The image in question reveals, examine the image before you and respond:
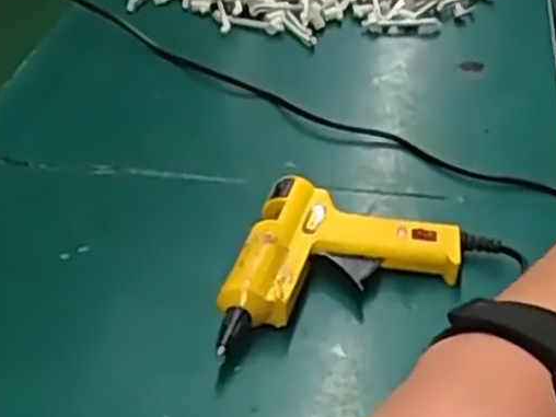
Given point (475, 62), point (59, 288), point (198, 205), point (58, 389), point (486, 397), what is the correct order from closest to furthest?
point (486, 397), point (58, 389), point (59, 288), point (198, 205), point (475, 62)

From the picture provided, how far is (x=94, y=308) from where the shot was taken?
0.501 m

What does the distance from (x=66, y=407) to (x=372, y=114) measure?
33.5 centimetres

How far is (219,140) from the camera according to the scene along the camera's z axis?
63.9 centimetres

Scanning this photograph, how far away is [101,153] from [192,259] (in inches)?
5.40

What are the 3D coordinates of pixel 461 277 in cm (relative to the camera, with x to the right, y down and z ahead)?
(11.2, 4.2, 51.2)

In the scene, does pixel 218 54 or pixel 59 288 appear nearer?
pixel 59 288

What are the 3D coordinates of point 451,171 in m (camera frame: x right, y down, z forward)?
(0.123, -0.026, 0.600)

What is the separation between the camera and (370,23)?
77.9 centimetres

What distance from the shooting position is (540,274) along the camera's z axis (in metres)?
0.363

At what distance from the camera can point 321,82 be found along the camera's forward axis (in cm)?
70.2

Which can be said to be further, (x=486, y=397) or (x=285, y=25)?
(x=285, y=25)

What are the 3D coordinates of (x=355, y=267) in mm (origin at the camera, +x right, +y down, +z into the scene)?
(46, 35, 508)

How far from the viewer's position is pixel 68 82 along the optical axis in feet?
2.302

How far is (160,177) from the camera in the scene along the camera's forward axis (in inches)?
23.83

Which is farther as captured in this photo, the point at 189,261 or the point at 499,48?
the point at 499,48

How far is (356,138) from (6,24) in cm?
71.6

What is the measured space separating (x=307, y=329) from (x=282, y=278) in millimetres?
34

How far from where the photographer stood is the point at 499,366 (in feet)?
0.962

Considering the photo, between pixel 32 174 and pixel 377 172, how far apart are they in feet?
0.798

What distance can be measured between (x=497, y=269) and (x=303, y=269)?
0.122 meters

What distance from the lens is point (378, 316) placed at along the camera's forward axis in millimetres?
502

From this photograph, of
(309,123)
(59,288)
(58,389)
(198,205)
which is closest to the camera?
(58,389)
